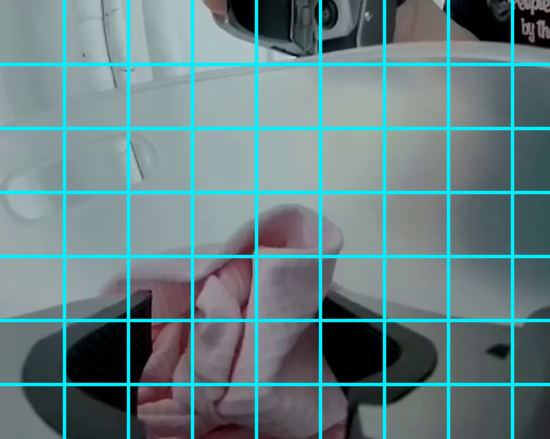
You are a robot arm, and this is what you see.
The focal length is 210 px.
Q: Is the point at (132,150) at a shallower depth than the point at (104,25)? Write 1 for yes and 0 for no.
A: 0
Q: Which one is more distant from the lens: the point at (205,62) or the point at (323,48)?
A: The point at (205,62), it's more distant.
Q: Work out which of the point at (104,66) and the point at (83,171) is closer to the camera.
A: The point at (104,66) is closer.
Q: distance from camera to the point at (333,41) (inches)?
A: Its depth is about 3.7 inches.
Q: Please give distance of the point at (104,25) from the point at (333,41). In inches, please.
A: Best guess: 22.5 inches.
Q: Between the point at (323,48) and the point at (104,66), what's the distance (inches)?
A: About 21.0 inches.
